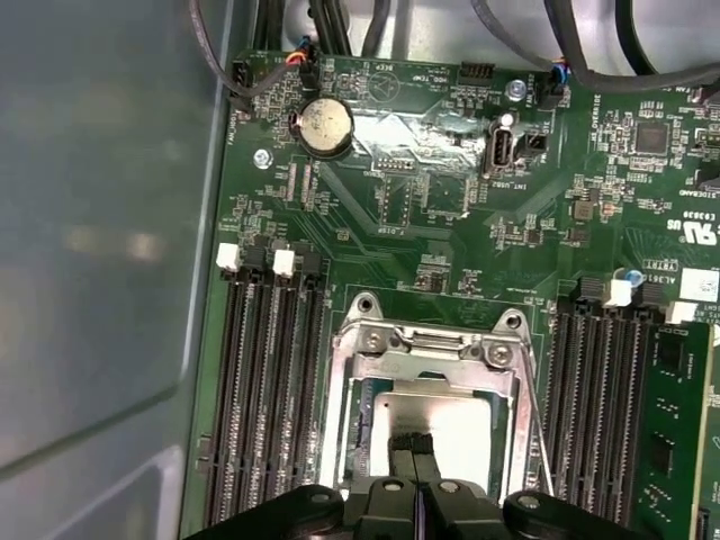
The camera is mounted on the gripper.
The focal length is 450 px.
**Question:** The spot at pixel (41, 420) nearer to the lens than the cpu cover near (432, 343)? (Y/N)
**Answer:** Y

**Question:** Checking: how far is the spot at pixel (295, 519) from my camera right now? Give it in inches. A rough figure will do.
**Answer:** Maybe 4 in.

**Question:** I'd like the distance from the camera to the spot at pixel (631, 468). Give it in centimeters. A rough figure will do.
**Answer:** 16 cm.

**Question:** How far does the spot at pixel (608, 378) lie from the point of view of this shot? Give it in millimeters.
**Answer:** About 161 mm from the camera.

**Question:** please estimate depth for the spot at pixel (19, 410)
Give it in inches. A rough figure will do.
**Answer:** The camera is 4 in from the spot at pixel (19, 410).

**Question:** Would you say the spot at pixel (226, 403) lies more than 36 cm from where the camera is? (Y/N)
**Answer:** N

